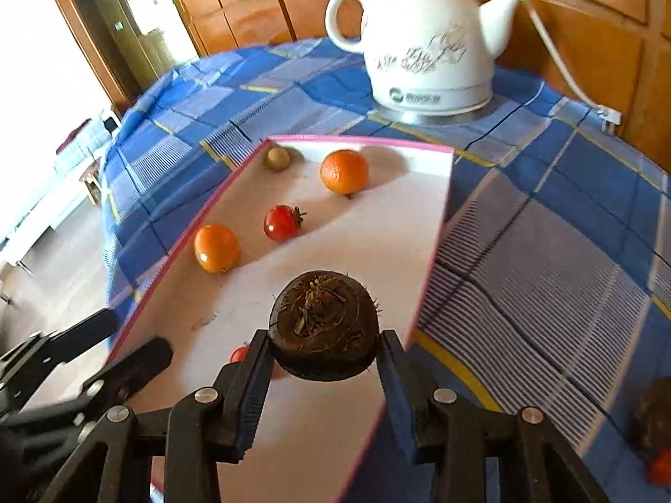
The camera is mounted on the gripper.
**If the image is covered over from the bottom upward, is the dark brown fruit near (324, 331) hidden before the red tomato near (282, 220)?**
yes

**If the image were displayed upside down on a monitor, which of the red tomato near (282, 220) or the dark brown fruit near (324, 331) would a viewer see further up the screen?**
the dark brown fruit

